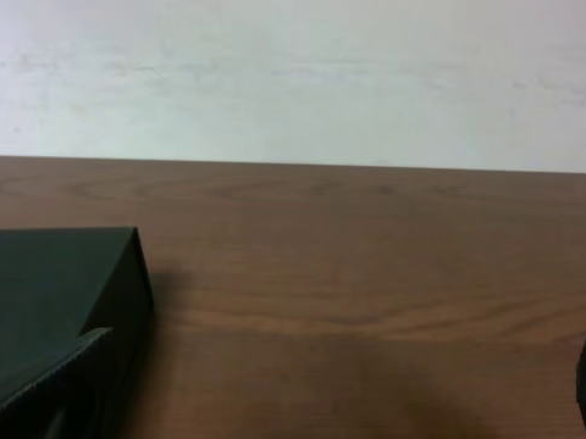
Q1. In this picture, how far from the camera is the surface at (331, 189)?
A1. 54.2 centimeters

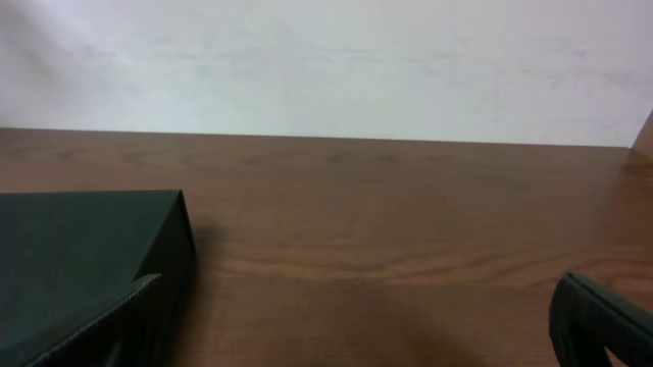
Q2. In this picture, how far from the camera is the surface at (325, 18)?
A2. 52.0 centimeters

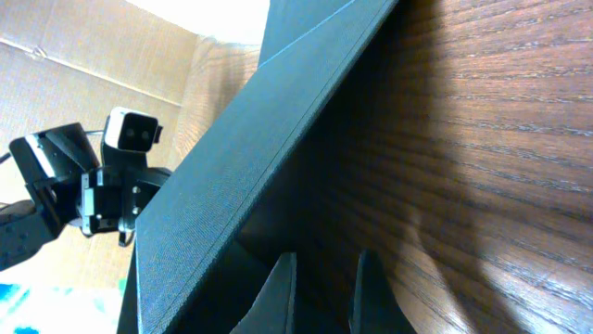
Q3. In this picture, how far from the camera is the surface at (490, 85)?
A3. 9.4 centimeters

